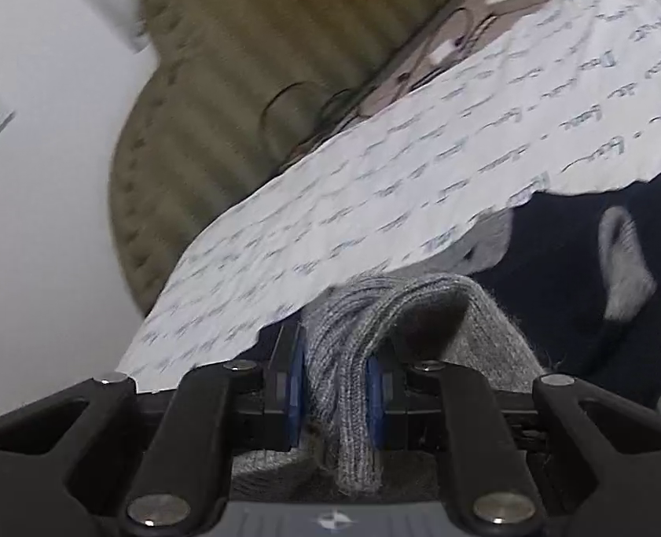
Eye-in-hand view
Is the distance from the camera to the point at column 224, row 330 greater than the distance to the point at column 574, row 231?
Yes.

Tell me the distance between the camera and the point at column 347, row 151. [centimeters] Roughly is fine.
77 cm.

Camera-to-point at column 530, row 16 range? [centimeters] Roughly is fine.
66 cm.

Which is nearest the camera out of the point at column 103, row 42 and the point at column 387, row 244?
The point at column 387, row 244.

